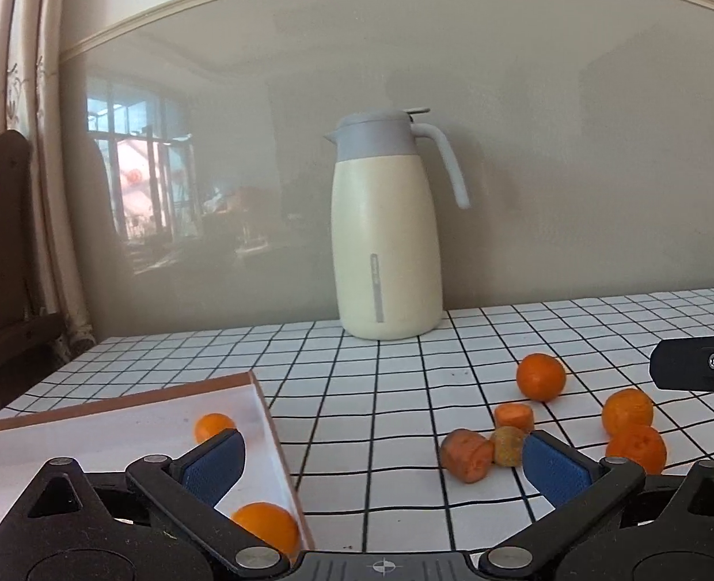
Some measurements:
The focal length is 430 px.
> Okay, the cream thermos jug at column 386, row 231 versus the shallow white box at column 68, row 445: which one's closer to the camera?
The shallow white box, by the look of it.
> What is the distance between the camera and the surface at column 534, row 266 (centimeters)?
Maybe 60.9 centimeters.
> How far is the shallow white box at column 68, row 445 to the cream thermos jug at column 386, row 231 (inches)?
Estimated: 15.4 inches.
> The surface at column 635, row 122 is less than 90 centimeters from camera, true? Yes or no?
yes
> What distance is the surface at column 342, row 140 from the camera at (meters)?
That's 0.492 meters.
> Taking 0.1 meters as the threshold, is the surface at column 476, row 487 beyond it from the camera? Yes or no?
yes
